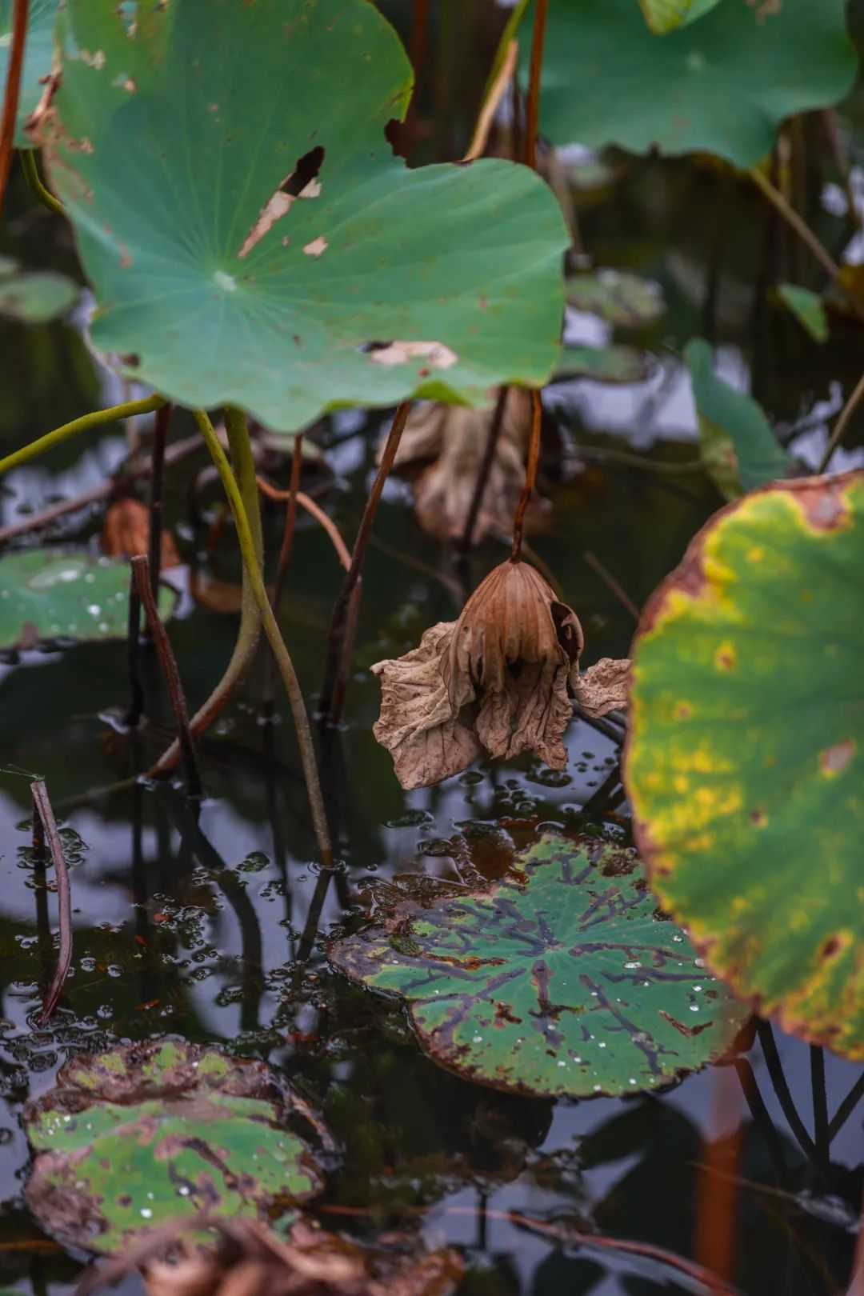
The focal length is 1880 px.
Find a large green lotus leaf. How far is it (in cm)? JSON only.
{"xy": [550, 978], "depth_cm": 108.7}
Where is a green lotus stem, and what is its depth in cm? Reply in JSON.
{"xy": [267, 616], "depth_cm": 116.0}
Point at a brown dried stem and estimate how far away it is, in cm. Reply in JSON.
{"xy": [354, 579], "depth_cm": 128.2}
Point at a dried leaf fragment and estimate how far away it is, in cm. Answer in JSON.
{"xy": [483, 682], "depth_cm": 115.7}
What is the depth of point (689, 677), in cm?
94.4
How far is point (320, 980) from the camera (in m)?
1.126
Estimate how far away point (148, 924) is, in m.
1.167
